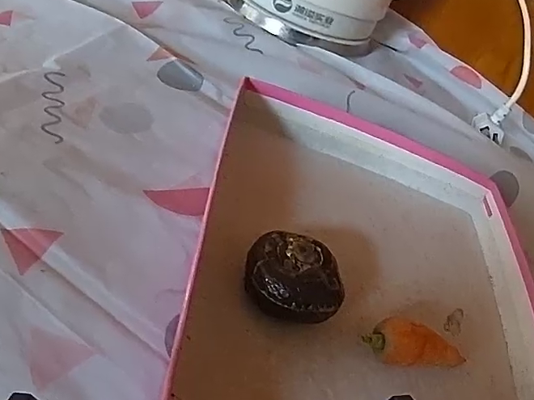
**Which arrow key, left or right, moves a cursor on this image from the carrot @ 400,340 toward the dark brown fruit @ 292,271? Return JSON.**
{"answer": "left"}

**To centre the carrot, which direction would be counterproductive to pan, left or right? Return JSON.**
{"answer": "left"}

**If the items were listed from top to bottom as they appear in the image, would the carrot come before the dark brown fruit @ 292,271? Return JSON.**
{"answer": "no"}

